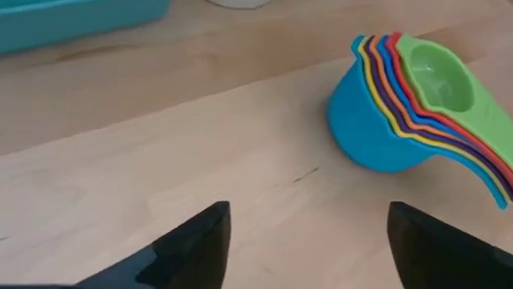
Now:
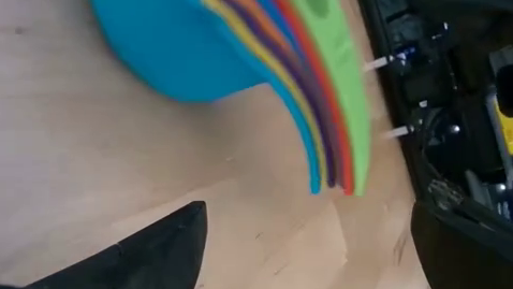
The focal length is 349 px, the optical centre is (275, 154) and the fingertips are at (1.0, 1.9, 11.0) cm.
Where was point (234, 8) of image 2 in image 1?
[416, 132]
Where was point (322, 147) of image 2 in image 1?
[498, 180]
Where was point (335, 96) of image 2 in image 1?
[490, 148]
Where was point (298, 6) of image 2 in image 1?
[451, 116]
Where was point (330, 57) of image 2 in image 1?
[479, 131]
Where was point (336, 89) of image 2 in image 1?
[489, 145]
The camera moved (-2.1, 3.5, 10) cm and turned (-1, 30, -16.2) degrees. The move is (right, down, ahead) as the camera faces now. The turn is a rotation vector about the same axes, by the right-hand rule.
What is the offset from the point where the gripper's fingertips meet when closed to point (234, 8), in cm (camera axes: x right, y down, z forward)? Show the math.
In image 1: (416, 132)
Lens distortion: small
Corrected for the turn = (416, 132) rotated by (1, -30, 16.2) degrees = (230, 140)
Shift in y = 140 - 8 = 132 px
Pixels from centre = 140 - 154 = -14 px
Depth = (focal length * move down - pixels from centre * move ahead) / shift = (349 * 3.5 - (-14) * 10) / 132 = (1221.5 - (-140)) / 132 = 1361.5 / 132 = 10.3 cm
Right of the camera = (x - centre x) * depth / focal length = (234 - 275) * 10.3 / 349 = -1.2 cm
Down from the camera = (y - centre y) * depth / focal length = (8 - 154) * 10.3 / 349 = -4.3 cm
From the fingertips = (right, down, depth) - fingertips = (-1.2, -4.3, 10.3) - (1.0, 1.9, 11.0) = (-2.2, -6.2, -0.7) cm
Would closing now pinch that exact spot? no
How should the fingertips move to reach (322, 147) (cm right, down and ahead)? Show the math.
In image 1: (498, 180)
Lens distortion: small
Corrected for the turn = (498, 180) rotated by (1, -30, 16.2) degrees = (280, 199)
Shift in y = 199 - 147 = 52 px
Pixels from centre = 199 - 154 = 45 px
Depth = (focal length * move down - pixels from centre * move ahead) / shift = (349 * 3.5 - 45 * 10) / 52 = (1221.5 - 450) / 52 = 771.5 / 52 = 14.8 cm
Right of the camera = (x - centre x) * depth / focal length = (322 - 275) * 14.8 / 349 = 2.0 cm
Down from the camera = (y - centre y) * depth / focal length = (147 - 154) * 14.8 / 349 = -0.3 cm
From the fingertips = (right, down, depth) - fingertips = (2.0, -0.3, 14.8) - (1.0, 1.9, 11.0) = (1.0, -2.2, 3.8) cm
Would closing now pinch that exact spot? no
